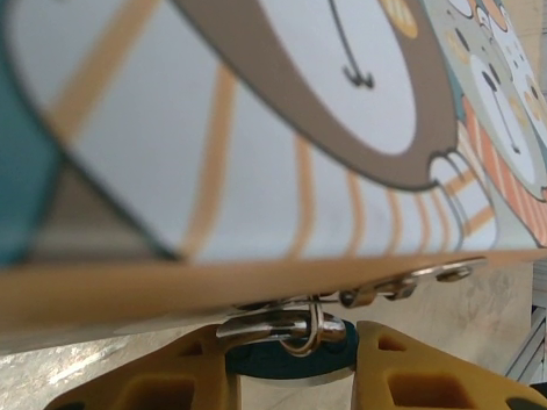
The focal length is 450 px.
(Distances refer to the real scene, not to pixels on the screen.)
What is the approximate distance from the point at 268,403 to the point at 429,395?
22 millimetres

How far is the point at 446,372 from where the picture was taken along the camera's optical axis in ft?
0.224

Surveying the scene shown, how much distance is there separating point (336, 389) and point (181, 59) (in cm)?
5.7

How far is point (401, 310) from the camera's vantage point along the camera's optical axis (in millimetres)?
296

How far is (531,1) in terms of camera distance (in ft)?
1.426

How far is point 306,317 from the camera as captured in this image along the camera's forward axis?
7.8 centimetres

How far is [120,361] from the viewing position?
15.4 cm

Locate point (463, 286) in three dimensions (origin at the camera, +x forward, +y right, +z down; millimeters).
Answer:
(371, 157, 67)

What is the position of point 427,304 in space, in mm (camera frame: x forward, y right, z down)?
(326, 111, 72)

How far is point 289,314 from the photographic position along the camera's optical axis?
0.078 metres

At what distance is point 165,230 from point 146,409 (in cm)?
4.6

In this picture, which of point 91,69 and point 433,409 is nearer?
point 91,69

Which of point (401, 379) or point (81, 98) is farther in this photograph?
point (401, 379)

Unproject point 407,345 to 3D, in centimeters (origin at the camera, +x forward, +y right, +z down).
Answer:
(7.7, 2.3, 2.4)

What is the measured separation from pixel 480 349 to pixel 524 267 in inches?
5.47

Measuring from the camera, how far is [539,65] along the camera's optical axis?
47.4 centimetres

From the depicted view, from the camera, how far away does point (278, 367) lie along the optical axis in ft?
0.251

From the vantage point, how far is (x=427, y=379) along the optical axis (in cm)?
6.9

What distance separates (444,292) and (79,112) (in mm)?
353

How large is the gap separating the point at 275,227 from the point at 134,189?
13mm

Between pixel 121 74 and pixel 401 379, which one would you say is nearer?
pixel 121 74
